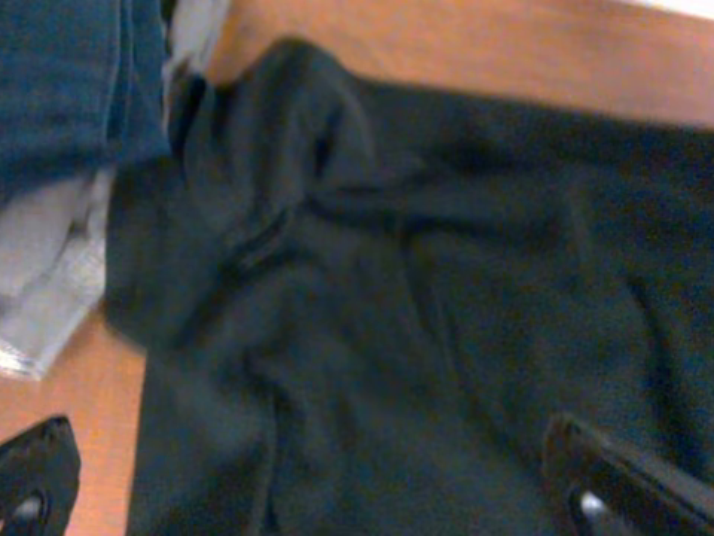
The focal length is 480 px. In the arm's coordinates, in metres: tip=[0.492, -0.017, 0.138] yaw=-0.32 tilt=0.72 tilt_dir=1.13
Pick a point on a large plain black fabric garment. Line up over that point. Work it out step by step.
Large plain black fabric garment: at (423, 267)
Spot straight below the gripper: (280, 414)
Error right in the picture ≈ 0.074 m
Error up in the picture ≈ 0.077 m
Picture right, in the arm's axes = (cos(yaw), sin(yaw)) = (cos(-0.32), sin(-0.32)) = (0.949, -0.315)
Picture up, in the arm's axes = (-sin(yaw), cos(yaw)) = (0.315, 0.949)
Move = error right · picture right + error up · picture up = 0.074 · (0.949, -0.315) + 0.077 · (0.315, 0.949) = (0.094, 0.050) m
New position = tip + move = (0.492, -0.017) + (0.094, 0.050) = (0.586, 0.033) m
Distance to move = √(0.094² + 0.050²) = 0.106 m
Lined up before the move (within 0.02 m)? 0.106 ≥ 0.02, so no
